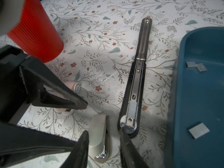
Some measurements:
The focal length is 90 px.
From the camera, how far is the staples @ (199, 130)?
143 millimeters
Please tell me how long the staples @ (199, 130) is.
26 millimeters
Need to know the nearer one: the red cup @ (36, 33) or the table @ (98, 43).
The red cup
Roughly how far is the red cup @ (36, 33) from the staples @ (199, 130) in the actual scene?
367 millimeters
